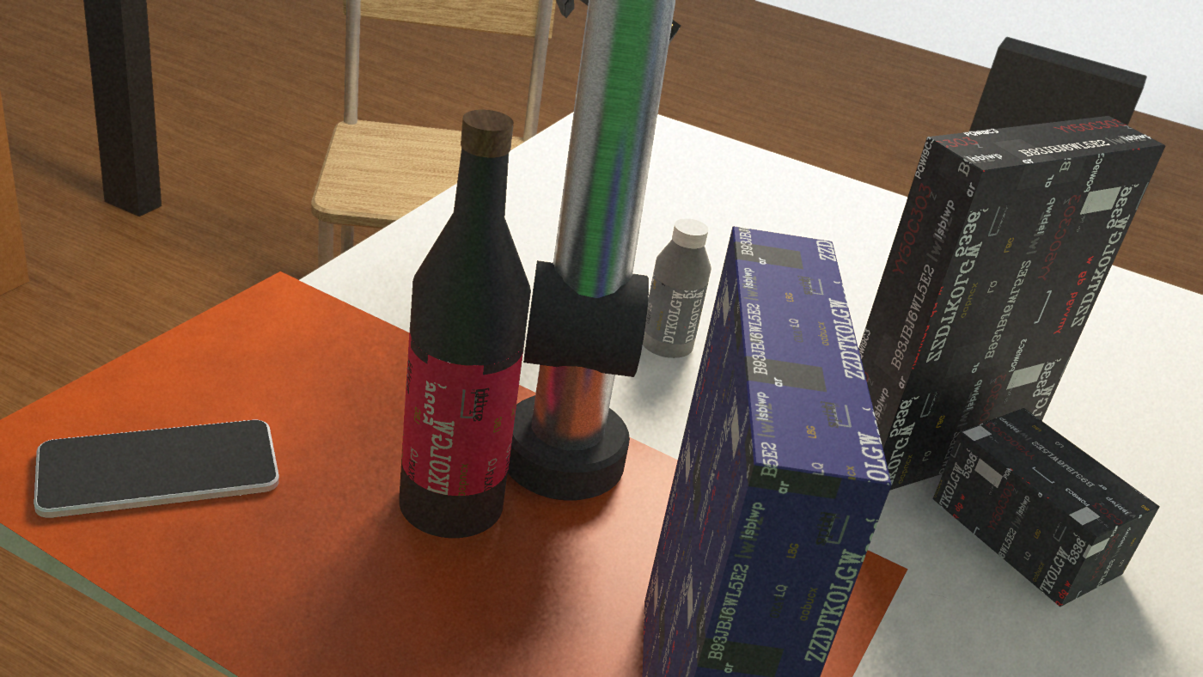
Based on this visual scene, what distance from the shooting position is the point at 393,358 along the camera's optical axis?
3.215 feet

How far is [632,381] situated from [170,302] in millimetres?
1881

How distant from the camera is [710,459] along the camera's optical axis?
0.58 m

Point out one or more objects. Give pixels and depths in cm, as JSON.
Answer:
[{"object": "phone", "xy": [153, 467], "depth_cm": 81.6}]

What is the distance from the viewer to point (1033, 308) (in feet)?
2.90

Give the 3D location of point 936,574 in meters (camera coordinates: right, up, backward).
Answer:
(0.248, -0.175, -0.854)

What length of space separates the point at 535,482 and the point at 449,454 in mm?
103

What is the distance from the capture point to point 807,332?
1.792ft

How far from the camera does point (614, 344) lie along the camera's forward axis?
79.4cm

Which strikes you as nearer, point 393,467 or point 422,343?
point 422,343

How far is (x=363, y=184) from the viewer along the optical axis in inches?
87.20

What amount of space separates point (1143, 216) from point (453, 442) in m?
3.61

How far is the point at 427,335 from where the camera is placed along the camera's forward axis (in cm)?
72.7

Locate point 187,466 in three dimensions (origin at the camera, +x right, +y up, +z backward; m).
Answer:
(-0.295, -0.091, -0.823)

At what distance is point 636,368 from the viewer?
0.81m

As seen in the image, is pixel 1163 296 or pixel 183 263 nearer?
pixel 1163 296

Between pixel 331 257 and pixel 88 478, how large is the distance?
4.627 ft

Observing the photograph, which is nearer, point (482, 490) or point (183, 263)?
point (482, 490)
